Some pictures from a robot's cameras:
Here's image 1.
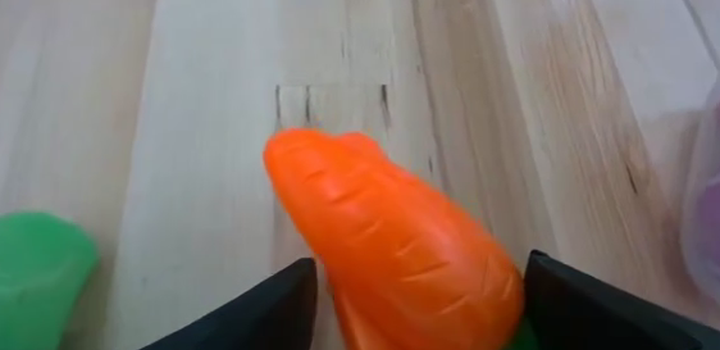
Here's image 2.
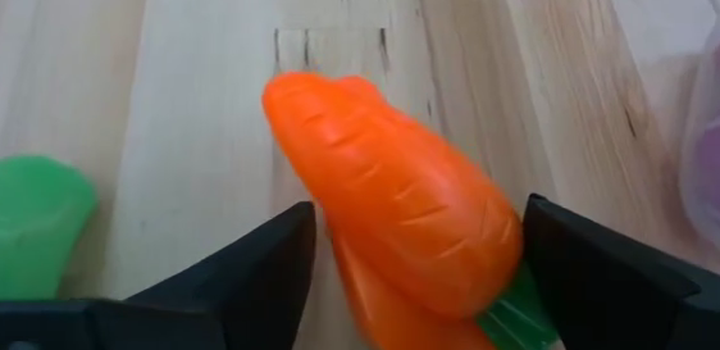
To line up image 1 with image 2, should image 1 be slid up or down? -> Up
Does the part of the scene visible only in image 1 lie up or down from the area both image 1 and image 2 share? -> Up
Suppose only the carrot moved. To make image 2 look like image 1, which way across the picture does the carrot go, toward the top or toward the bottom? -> Toward the bottom
